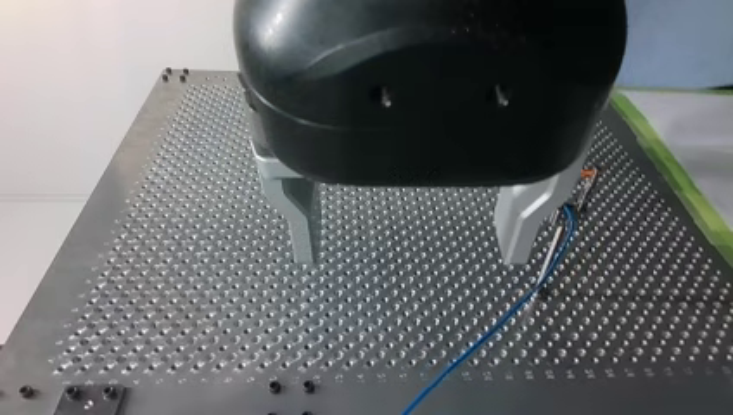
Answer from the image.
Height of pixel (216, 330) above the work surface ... 0.0 cm
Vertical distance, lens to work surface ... 41.9 cm
